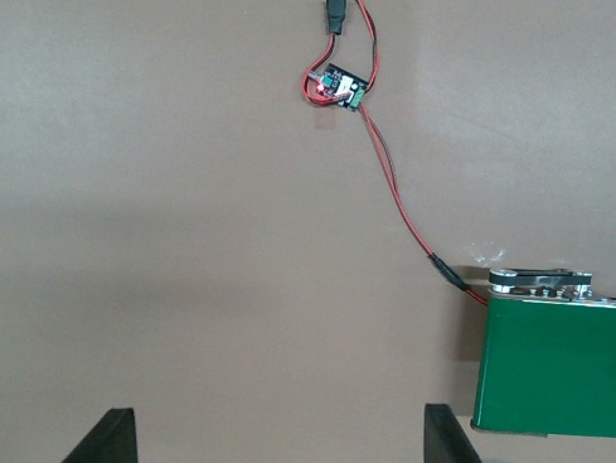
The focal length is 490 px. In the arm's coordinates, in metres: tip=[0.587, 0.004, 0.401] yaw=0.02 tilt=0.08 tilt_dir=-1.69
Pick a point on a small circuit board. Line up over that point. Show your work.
Small circuit board: at (336, 82)
Where the gripper would land: (309, 227)
Gap right in the image ≈ 0.034 m
Gap up in the image ≈ 0.160 m
Image right, in the arm's axes = (cos(yaw), sin(yaw)) = (cos(0.02), sin(0.02)) = (1.000, 0.020)
Image up, in the arm's axes = (-sin(yaw), cos(yaw)) = (-0.020, 1.000)
Move = gap right × image right + gap up × image up = 0.034 × (1.000, 0.020) + 0.160 × (-0.020, 1.000) = (0.031, 0.161) m
Goal = tip + move = (0.587, 0.004) + (0.031, 0.161) = (0.618, 0.165) m
Distance to move = √(0.031² + 0.161²) = 0.164 m
Already lined up (within 0.02 m)? 0.164 ≥ 0.02, so no
